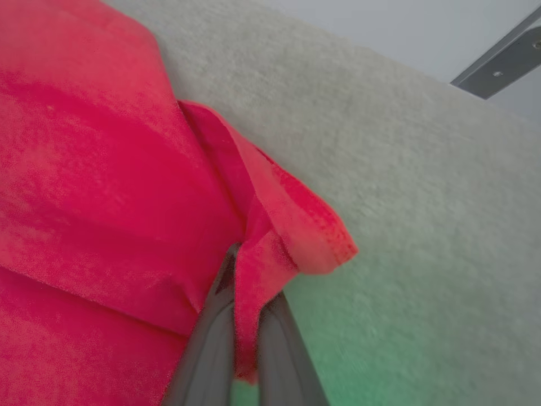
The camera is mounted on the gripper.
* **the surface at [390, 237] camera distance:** 5.7 inches
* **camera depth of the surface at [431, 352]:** 5.3 inches
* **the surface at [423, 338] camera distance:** 5.3 inches
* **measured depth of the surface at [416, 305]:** 5.5 inches
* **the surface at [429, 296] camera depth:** 5.6 inches
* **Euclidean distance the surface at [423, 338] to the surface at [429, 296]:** 0.8 inches
